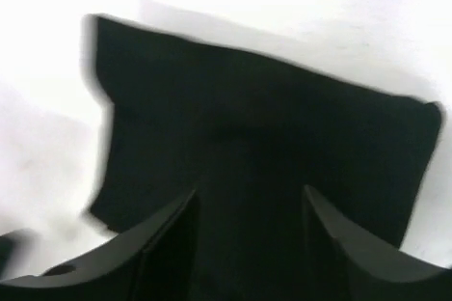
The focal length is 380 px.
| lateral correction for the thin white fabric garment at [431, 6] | right |
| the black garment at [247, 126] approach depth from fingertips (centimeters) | 6 |
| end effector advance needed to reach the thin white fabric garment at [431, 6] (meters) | 0.08 |
